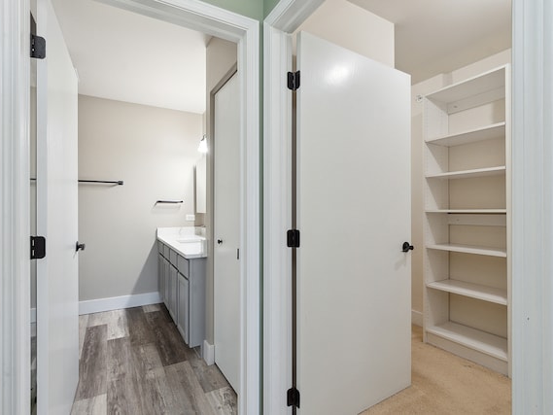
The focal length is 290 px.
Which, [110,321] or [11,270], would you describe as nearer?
[11,270]

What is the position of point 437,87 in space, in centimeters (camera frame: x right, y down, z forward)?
(160, -119, 290)

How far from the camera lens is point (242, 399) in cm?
138

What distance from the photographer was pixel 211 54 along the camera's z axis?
226 centimetres

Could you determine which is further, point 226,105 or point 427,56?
point 427,56

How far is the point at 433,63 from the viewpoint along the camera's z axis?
2761 millimetres

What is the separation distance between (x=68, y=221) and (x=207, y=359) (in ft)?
4.70

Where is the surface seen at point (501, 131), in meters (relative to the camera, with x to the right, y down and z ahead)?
(1.74, -0.59, 2.30)

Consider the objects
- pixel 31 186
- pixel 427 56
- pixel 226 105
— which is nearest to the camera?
pixel 31 186

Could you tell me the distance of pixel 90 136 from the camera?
3.23 m

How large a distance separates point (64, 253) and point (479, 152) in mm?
3155

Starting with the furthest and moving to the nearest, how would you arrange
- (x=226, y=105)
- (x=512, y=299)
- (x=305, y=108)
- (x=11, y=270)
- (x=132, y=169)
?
(x=132, y=169), (x=226, y=105), (x=305, y=108), (x=11, y=270), (x=512, y=299)

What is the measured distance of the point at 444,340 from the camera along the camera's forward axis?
8.24ft

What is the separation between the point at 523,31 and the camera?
1.94 ft

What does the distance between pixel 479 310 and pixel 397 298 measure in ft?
4.18

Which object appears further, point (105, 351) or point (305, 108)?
point (105, 351)

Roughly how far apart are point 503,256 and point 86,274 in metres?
3.99

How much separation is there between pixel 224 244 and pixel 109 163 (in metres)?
2.25

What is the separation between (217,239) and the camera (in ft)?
6.98

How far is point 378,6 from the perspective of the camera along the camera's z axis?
1902mm

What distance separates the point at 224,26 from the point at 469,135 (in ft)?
7.03

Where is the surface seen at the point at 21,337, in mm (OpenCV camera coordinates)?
(-819, 418, 884)

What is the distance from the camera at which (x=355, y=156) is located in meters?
1.60
